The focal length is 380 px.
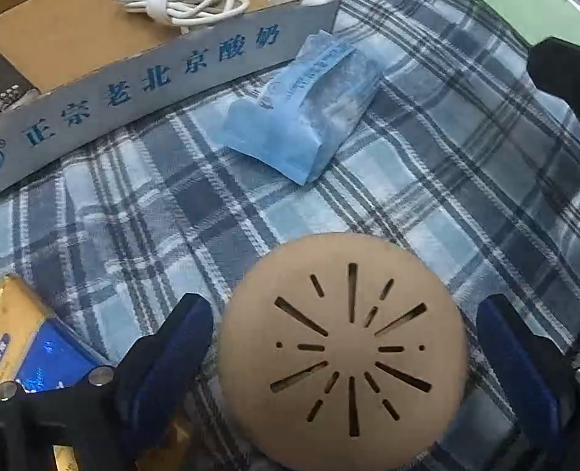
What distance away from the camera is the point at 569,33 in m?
0.102

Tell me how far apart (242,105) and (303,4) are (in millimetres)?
66

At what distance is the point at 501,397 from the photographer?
0.391 feet

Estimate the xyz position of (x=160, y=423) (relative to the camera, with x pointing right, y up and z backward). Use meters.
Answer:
(-0.031, -0.044, -0.077)

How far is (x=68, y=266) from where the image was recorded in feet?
0.423

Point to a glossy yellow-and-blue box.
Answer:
[15, 352]

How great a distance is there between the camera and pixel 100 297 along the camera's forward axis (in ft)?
0.412

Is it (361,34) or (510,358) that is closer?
(510,358)

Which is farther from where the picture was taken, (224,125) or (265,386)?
(224,125)

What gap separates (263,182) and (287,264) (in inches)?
1.81

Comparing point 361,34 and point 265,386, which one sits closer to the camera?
point 265,386

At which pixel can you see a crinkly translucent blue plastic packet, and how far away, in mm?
(305, 105), 133 mm

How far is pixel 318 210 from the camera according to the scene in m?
0.150

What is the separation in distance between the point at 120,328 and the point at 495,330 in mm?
121

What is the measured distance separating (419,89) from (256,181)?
10.8cm

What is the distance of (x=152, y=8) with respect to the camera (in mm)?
164

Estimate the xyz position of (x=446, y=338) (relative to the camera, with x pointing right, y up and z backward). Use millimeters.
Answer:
(49, -34, -111)

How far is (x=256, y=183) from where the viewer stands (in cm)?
15.3

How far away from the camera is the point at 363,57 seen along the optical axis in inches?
6.13

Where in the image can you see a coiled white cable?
(185,4)
